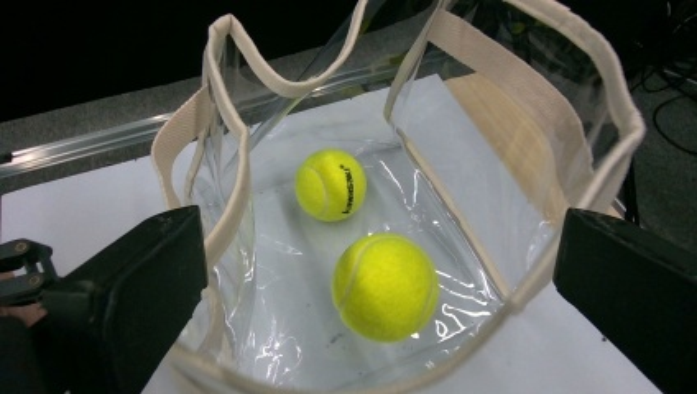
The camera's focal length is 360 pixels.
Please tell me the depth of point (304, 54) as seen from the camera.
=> Approximately 128.7 centimetres.
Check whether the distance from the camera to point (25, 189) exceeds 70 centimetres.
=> No.
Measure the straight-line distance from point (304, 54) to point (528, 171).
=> Approximately 107.4 centimetres.
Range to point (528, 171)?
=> Approximately 39.6 centimetres.
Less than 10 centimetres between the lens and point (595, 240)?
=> Yes.
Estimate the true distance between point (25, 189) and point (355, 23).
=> Approximately 38.3 centimetres.
